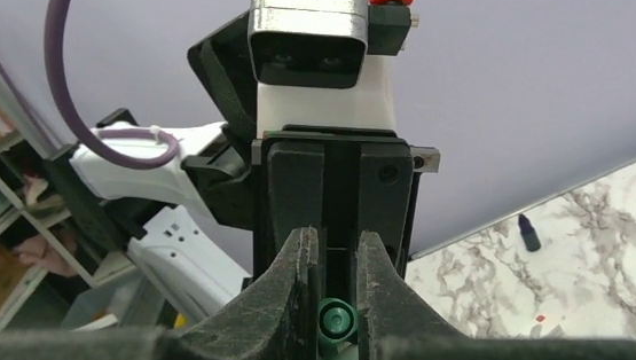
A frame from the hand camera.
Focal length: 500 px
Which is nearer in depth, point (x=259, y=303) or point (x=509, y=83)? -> Point (x=259, y=303).
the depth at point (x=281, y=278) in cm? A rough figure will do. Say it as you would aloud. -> Ten centimetres.
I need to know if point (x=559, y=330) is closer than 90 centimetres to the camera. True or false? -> True.
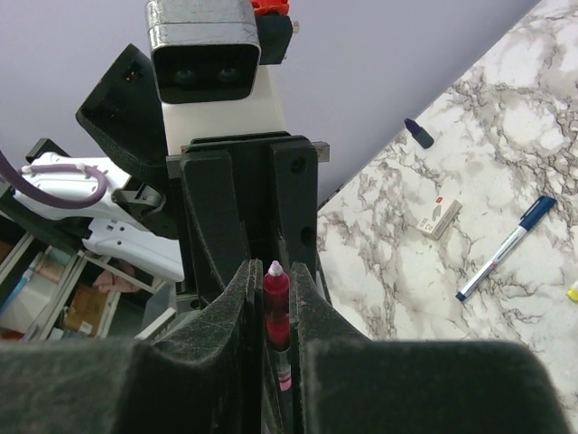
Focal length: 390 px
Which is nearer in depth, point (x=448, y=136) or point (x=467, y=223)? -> Point (x=467, y=223).
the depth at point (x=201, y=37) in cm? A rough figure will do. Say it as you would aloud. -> Fifteen centimetres.
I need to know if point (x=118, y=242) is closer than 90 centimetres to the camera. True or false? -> True.
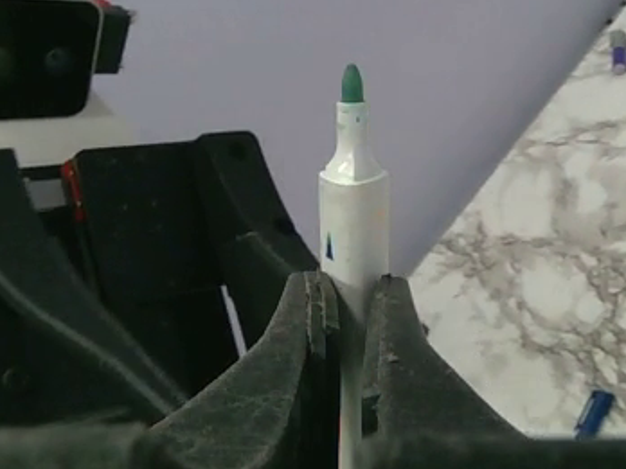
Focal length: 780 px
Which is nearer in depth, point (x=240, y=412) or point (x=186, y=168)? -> Point (x=240, y=412).
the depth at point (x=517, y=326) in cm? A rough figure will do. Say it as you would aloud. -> Sixty-five centimetres.
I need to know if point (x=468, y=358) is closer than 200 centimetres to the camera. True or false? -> True.
